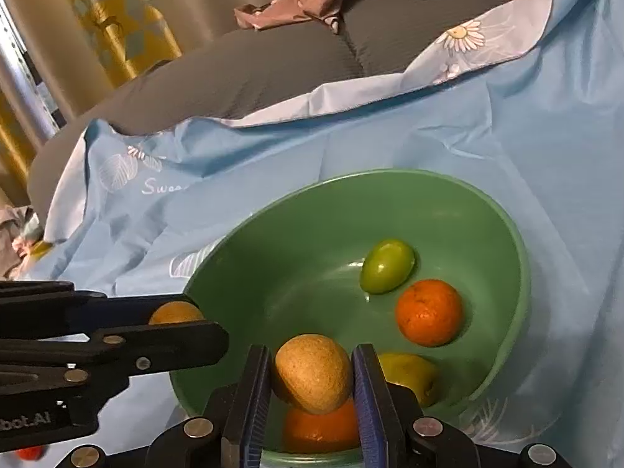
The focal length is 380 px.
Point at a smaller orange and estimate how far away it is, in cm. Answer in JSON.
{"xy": [429, 309], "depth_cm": 21.6}
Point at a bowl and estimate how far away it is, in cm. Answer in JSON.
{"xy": [280, 278], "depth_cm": 30.0}
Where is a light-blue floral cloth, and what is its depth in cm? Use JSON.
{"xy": [553, 123], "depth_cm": 37.4}
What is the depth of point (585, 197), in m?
0.272
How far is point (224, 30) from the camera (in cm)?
89.7
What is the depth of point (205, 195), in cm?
54.9
